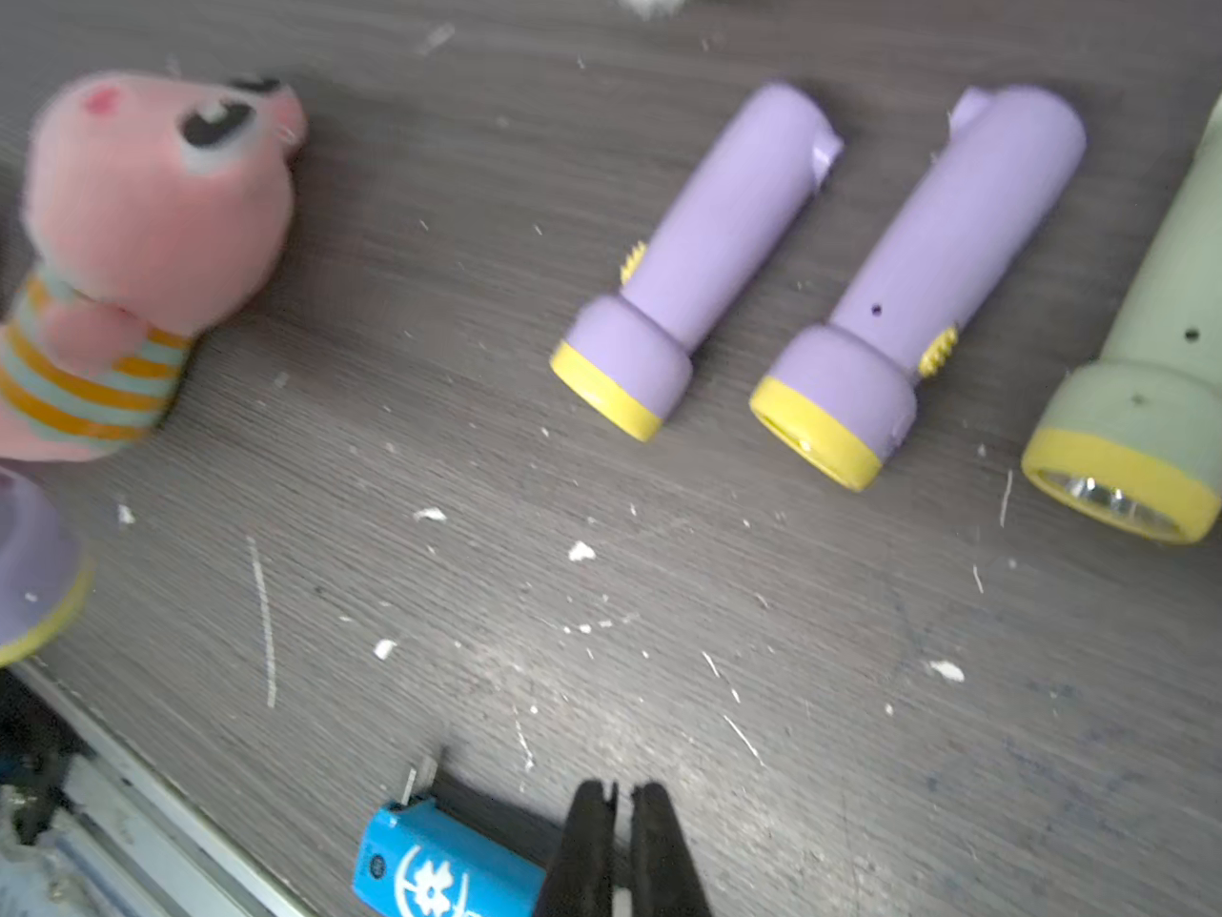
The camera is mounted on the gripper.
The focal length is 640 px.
> Actual length of the pink toy at (156, 209), please. Report lengths in cm.
Roughly 18 centimetres.
> The pink toy at (156, 209) and the purple flashlight at (836, 396): distance? Report lengths in cm.
Roughly 27 centimetres.
